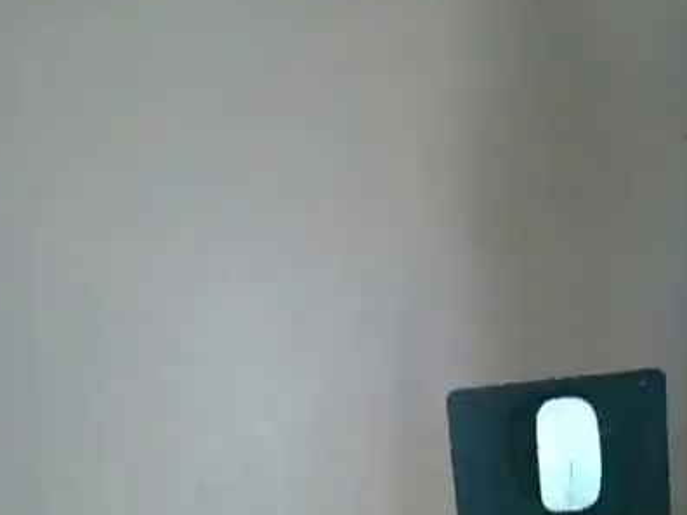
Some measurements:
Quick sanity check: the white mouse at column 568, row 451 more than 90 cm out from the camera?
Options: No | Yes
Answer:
No
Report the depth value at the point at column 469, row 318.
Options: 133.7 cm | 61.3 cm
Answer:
61.3 cm
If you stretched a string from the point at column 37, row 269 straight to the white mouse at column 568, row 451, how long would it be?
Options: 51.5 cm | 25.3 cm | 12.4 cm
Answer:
51.5 cm
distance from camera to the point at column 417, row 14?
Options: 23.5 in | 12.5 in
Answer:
23.5 in
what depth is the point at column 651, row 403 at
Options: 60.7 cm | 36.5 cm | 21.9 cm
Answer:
60.7 cm
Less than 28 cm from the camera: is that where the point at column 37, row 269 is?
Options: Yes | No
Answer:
No
